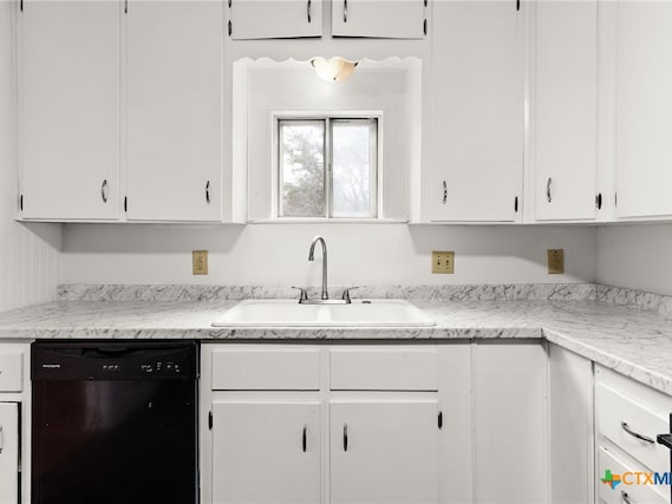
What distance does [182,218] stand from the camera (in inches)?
79.1

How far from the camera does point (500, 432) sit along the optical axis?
1691mm

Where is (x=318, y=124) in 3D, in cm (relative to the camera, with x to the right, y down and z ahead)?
(-9, -62, 240)

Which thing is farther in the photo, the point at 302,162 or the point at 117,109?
the point at 302,162

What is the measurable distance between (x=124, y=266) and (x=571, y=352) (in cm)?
193

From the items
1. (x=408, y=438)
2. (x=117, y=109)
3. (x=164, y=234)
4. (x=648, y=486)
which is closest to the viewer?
(x=648, y=486)

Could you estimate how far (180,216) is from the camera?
201 centimetres

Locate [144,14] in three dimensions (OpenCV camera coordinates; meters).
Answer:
(-0.78, -0.96, 1.97)

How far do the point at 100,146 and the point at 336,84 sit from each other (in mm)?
1083

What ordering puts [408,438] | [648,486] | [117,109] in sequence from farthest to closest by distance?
1. [117,109]
2. [408,438]
3. [648,486]

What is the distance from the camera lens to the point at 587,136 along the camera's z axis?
189 cm

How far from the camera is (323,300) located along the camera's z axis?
2.23 metres

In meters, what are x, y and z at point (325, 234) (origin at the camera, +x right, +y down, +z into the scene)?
(-0.05, -0.08, 2.33)

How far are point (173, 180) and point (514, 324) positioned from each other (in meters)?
1.42

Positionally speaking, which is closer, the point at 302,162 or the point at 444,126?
the point at 444,126

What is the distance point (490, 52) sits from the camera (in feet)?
6.57

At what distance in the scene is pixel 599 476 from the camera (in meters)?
1.40

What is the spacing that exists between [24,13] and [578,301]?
271 cm

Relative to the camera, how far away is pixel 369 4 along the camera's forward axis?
1.98 metres

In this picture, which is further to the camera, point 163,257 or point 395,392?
point 163,257

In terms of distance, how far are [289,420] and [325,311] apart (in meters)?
0.56

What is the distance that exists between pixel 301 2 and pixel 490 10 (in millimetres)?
764

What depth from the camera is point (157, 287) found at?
7.58 feet
